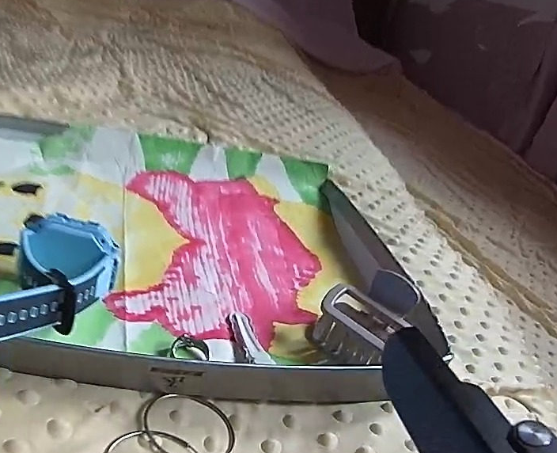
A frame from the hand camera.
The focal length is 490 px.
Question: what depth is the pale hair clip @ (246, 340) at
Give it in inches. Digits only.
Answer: 10.7

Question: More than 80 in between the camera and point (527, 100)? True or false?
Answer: False

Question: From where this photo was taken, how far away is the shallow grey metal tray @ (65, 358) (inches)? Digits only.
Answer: 7.5

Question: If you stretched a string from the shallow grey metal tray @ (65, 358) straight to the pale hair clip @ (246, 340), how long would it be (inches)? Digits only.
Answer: 4.3

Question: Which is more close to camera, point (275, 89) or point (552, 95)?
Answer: point (275, 89)

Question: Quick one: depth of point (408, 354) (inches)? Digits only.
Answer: 4.1

